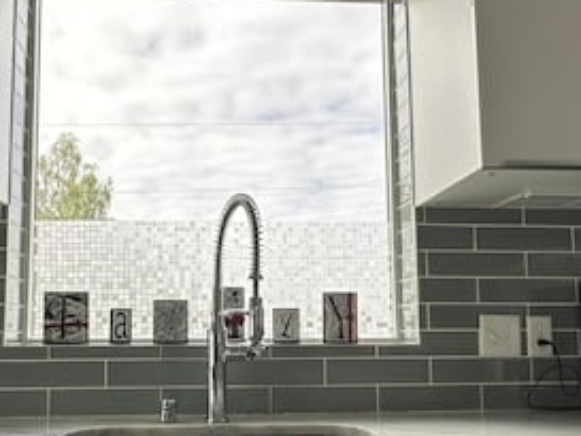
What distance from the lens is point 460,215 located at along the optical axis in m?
1.78

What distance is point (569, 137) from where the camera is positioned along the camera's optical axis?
1.41m

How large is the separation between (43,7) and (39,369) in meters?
1.04

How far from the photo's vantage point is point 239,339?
1.59m

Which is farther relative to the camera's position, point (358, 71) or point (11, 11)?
point (358, 71)

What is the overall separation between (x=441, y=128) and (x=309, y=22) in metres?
0.63

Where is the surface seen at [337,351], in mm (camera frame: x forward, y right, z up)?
(1647, 119, -359)

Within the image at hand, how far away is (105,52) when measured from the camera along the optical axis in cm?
186

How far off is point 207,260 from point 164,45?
645 millimetres

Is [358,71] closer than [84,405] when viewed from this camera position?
No

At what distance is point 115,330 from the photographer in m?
1.58

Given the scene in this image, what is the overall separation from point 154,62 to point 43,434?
1102 millimetres

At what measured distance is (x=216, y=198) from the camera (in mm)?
1816

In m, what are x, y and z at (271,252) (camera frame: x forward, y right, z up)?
(1.78, -0.06, -0.10)

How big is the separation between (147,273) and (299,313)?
43 centimetres

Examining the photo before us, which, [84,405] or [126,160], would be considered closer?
[84,405]

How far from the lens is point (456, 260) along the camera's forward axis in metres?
1.75

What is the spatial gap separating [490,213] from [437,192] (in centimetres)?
29

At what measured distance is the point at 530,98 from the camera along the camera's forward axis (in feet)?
4.65

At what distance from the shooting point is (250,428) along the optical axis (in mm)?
1429

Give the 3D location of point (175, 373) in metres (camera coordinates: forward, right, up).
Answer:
(1.57, -0.30, -0.40)
